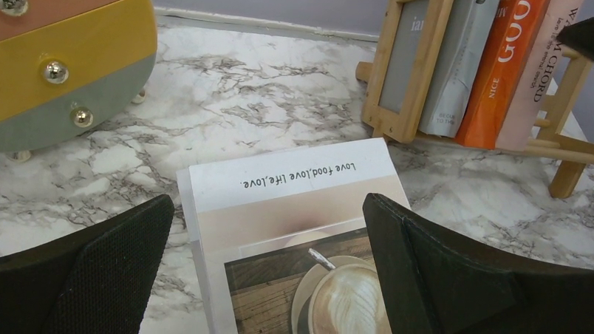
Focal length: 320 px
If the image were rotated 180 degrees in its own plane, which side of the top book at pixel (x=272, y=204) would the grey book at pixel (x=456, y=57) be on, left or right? left
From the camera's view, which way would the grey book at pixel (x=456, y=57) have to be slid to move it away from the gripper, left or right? right
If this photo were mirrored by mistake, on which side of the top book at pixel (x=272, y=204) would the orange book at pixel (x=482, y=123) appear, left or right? left
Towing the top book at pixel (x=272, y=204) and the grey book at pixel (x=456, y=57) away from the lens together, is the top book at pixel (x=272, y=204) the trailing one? yes
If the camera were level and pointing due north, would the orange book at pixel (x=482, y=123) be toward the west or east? east
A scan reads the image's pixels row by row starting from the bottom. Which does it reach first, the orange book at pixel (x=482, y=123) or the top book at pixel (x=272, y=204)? the top book
